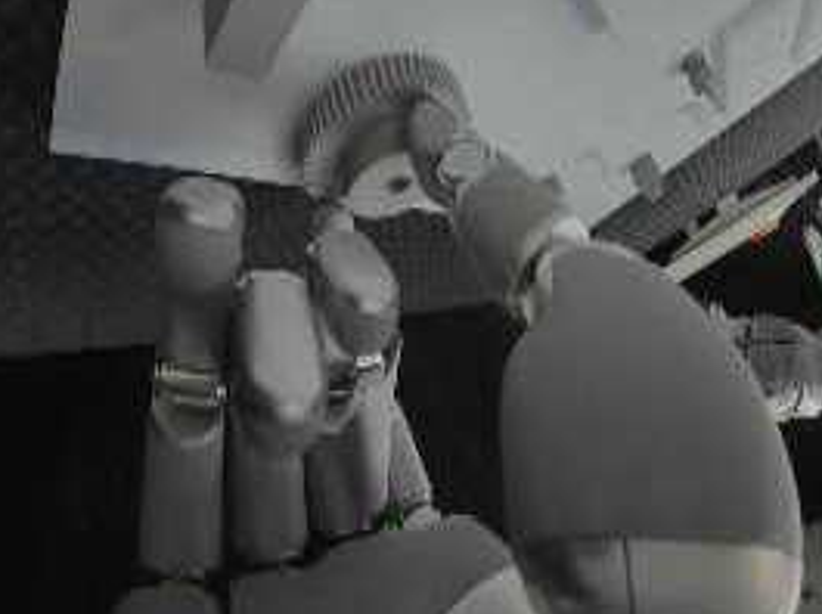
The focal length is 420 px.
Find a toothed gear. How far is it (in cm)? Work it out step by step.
Pixel: (376, 88)
Opposite edges: (300, 157), (449, 68)
Apparent span = √((449 − 300)² + (157 − 68)²) = 174 px
True span ≈ 5.1 cm
Depth = focal length × true span / apparent span = 420 × 5.1 / 174 = 12.3 cm
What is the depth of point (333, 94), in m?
0.114
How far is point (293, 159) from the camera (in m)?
0.137
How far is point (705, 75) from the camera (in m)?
0.174
